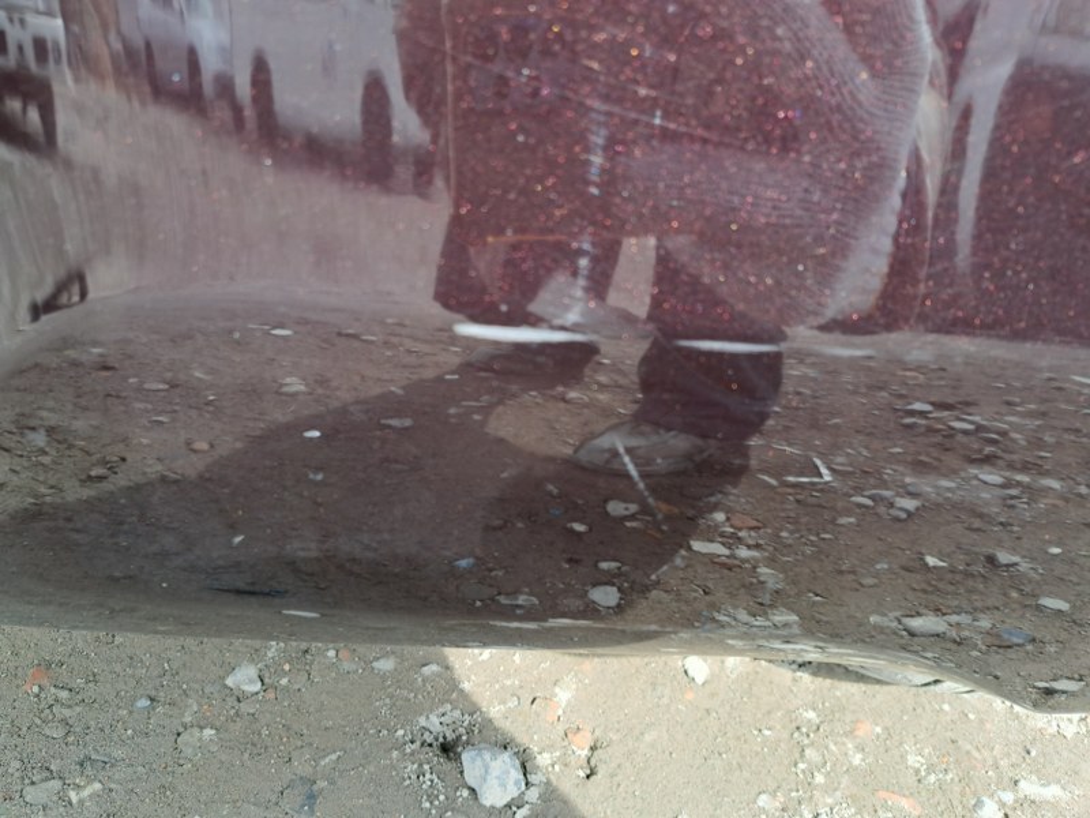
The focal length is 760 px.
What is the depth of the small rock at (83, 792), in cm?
63.8
